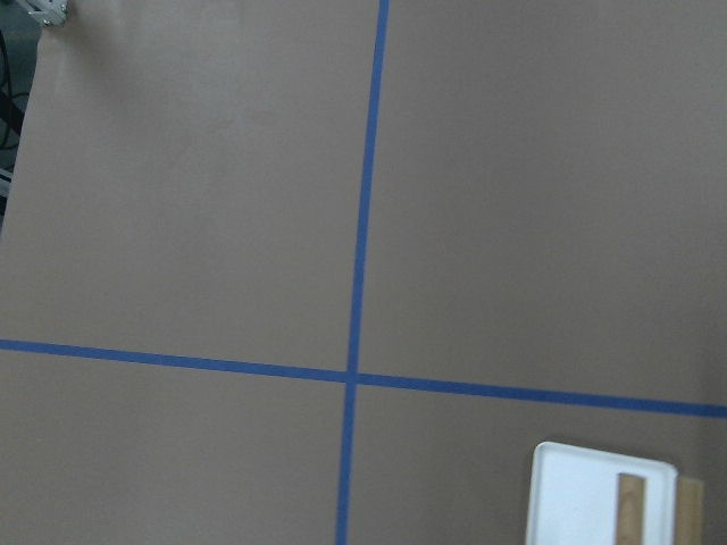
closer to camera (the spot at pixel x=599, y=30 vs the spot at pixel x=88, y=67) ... the spot at pixel x=599, y=30
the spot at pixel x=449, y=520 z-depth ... 43.7 cm
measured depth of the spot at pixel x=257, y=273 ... 50.5 cm
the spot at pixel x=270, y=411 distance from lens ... 47.9 cm
